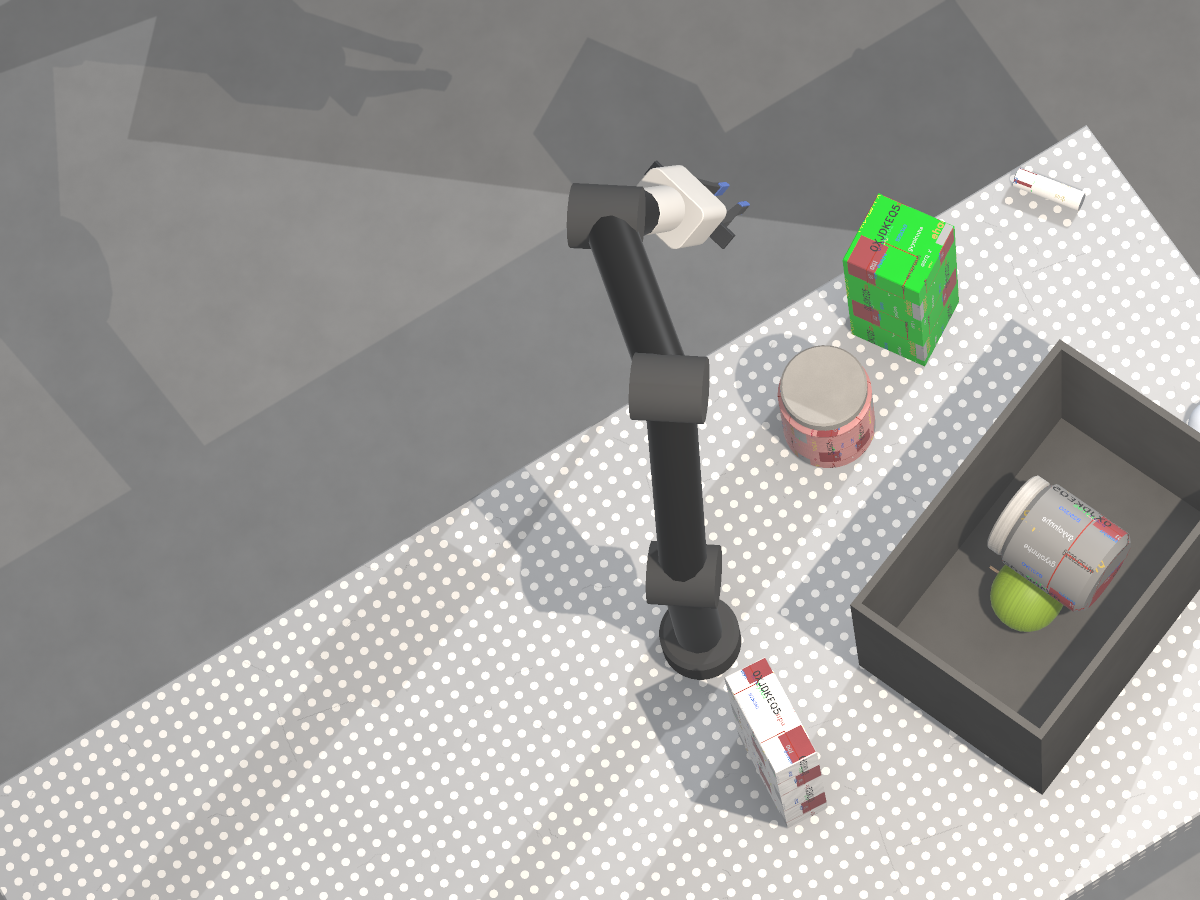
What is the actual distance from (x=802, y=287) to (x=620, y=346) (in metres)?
0.211

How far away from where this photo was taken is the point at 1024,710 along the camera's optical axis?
370.7 centimetres

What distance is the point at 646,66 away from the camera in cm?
476.6

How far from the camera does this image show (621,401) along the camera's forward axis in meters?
4.627

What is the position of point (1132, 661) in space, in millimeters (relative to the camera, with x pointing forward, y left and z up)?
(3665, -462, -184)

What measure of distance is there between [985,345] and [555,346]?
3.005ft

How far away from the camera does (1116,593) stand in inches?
147.09

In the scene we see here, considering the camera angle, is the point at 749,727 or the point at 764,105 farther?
the point at 764,105

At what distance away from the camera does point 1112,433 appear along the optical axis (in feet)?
12.265

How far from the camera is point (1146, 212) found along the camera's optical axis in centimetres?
386.3

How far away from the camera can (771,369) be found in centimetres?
384.7

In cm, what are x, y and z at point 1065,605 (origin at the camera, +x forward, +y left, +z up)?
(363.7, -40.1, -13.4)

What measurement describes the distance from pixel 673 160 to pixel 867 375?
40.32 inches

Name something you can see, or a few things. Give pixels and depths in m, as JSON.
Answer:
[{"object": "battery", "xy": [1049, 189], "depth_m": 3.862}, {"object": "box", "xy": [776, 742], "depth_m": 3.542}]

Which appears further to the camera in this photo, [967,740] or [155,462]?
[155,462]

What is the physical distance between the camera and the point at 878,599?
3.625 metres

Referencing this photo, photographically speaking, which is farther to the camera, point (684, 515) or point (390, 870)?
point (390, 870)

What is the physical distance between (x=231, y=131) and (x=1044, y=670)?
4.770 ft
